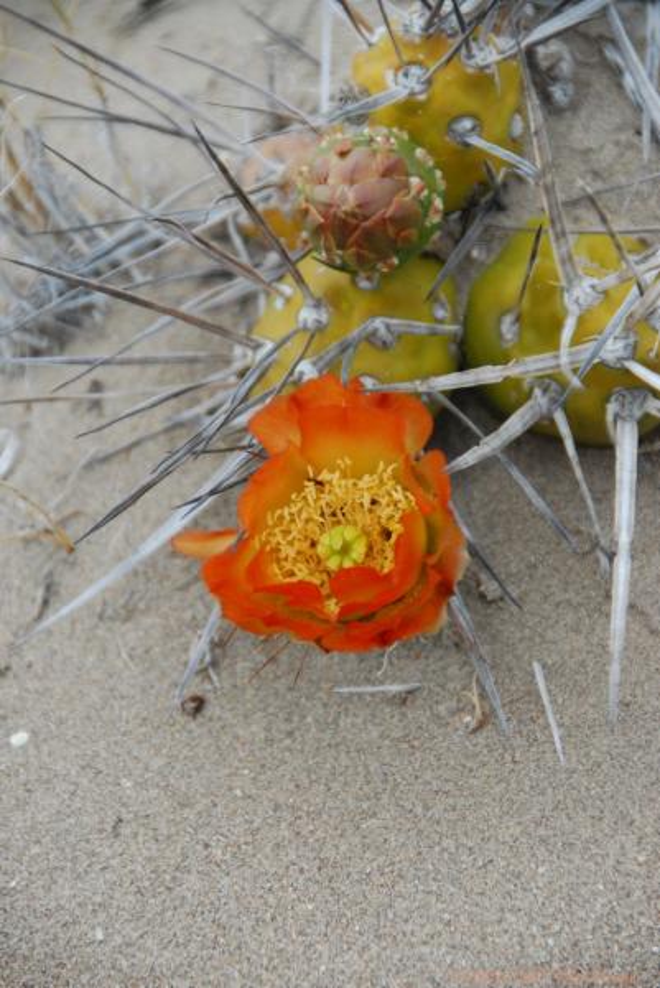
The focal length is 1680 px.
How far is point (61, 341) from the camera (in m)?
0.390
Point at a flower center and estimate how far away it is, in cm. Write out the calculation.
Location: (338, 526)
Edges: (272, 563), (404, 488)
Apparent span = √((404 − 272)² + (563 − 488)²) = 152 px
True span ≈ 2.5 cm
Distance from the camera = focal length × true span ÷ apparent span = 1680 × 2.5 ÷ 152 = 27.6 cm
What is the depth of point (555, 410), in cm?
29.0
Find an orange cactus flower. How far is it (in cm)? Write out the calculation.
Location: (339, 522)
Edges: (300, 638), (379, 394)
Apparent span = √((379 − 300)² + (638 − 394)²) = 256 px
True span ≈ 4.2 cm
Distance from the camera = focal length × true span ÷ apparent span = 1680 × 4.2 ÷ 256 = 27.6 cm
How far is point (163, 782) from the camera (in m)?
0.308
